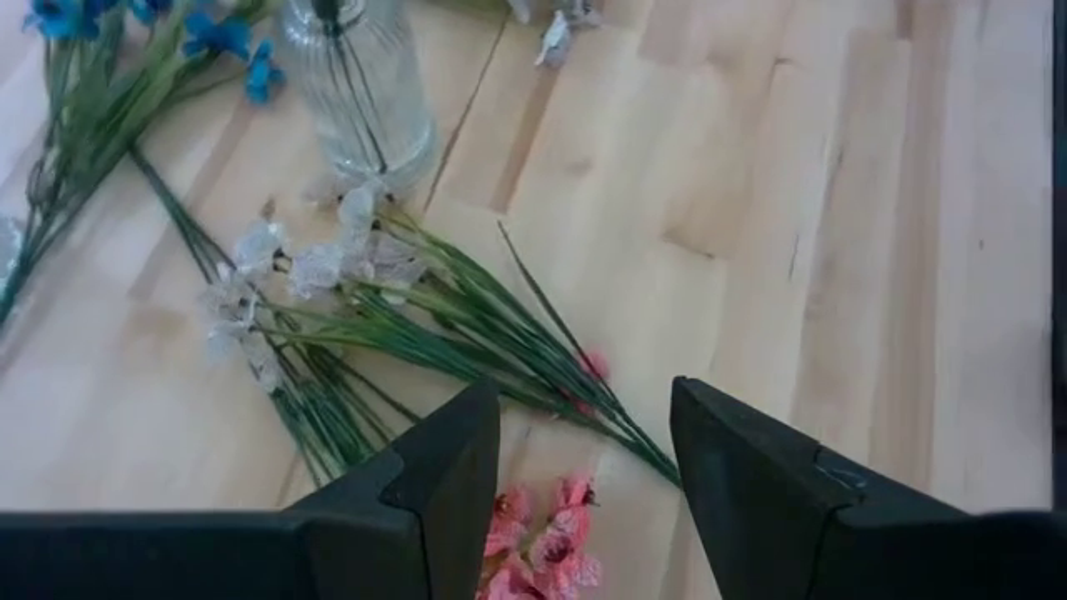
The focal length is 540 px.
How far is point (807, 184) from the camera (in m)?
0.329
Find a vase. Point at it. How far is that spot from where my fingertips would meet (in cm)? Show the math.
Where the fingertips would meet: at (588, 399), depth ≈ 11.0 cm
Vase: at (350, 60), depth ≈ 23.2 cm
Ahead = object depth - fingertip depth = 23.2 - 11.0 = 12.2 cm
Right of the fingertips ≈ -9.1 cm
Down from the fingertips ≈ -12.5 cm
Total distance = √(ahead² + right² + down²) = √(12.2² + (-9.1)² + (-12.5)²) = 19.7 cm
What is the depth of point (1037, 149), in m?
0.349
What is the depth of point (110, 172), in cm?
30.1
